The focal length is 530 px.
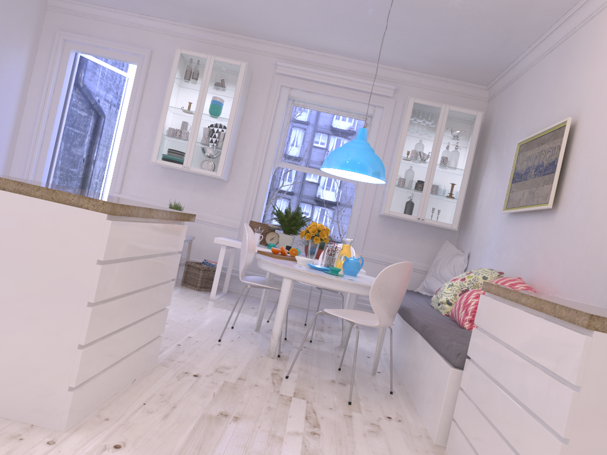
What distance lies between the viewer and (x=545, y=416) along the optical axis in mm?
1645

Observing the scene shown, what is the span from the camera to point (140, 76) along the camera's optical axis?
6.28 m

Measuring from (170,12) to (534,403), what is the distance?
18.4 feet

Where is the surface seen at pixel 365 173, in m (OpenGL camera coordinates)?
(0.48, 0.42, -4.10)

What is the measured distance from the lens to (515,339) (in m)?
2.01

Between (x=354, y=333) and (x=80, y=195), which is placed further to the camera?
(x=354, y=333)

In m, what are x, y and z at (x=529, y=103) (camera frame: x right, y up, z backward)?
(1.99, 1.09, -4.62)

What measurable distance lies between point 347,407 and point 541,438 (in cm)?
136

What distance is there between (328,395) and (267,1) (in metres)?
3.73

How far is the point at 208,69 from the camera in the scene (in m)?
5.79

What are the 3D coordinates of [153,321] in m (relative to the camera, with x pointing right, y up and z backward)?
(-0.76, -0.48, -2.68)

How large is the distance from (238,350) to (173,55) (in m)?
4.06

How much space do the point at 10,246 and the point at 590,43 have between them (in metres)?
3.75

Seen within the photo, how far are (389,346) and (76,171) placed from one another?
468cm

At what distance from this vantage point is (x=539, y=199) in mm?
3737

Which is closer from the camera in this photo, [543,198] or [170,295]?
[170,295]

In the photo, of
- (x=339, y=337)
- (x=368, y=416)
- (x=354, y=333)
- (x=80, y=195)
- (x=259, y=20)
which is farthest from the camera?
(x=259, y=20)

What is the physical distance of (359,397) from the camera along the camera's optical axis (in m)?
3.10

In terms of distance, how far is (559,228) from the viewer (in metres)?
3.46

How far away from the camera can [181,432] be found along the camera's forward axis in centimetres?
209

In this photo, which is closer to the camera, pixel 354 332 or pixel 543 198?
pixel 543 198

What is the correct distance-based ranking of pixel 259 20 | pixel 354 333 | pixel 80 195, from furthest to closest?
1. pixel 259 20
2. pixel 354 333
3. pixel 80 195

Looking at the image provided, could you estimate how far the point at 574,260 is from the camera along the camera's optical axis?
3160 millimetres
